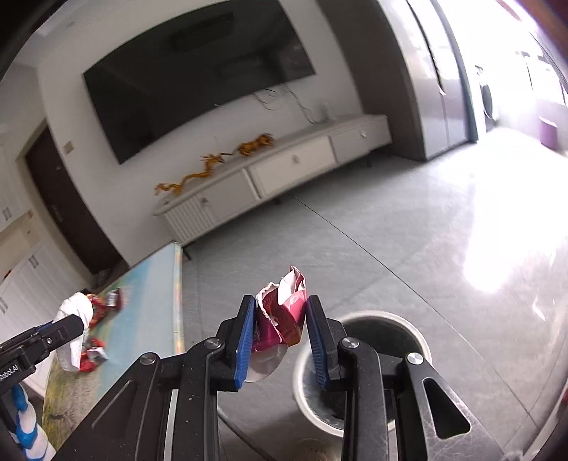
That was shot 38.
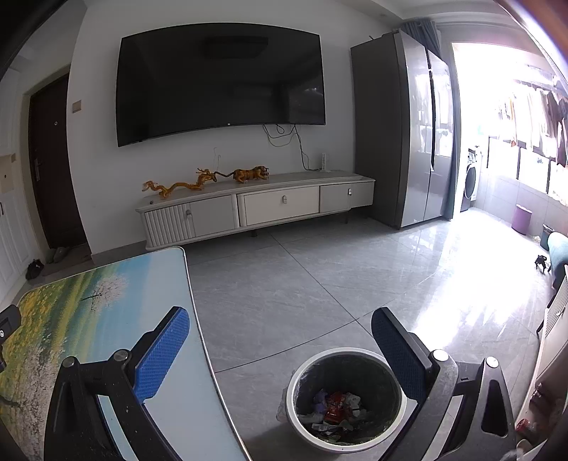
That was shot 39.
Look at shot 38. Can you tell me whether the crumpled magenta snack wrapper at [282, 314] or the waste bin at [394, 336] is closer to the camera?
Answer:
The crumpled magenta snack wrapper is closest.
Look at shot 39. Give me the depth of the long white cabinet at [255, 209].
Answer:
Looks like 1.44 meters.
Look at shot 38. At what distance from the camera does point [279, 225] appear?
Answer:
1.35 meters or so.
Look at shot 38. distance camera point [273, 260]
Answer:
I'd estimate 1.10 meters.
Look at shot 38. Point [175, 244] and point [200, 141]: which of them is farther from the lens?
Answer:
I'd go with point [200, 141].
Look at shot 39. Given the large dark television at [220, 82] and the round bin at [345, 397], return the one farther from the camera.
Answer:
The large dark television lies farther out.
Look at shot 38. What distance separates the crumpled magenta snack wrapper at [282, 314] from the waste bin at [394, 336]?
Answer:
About 0.38 meters.
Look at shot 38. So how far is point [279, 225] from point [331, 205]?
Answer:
Looks like 0.35 meters.
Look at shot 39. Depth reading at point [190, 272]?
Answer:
Roughly 1.22 meters from the viewpoint.
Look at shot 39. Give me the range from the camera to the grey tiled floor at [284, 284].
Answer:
Looks like 1.12 meters.
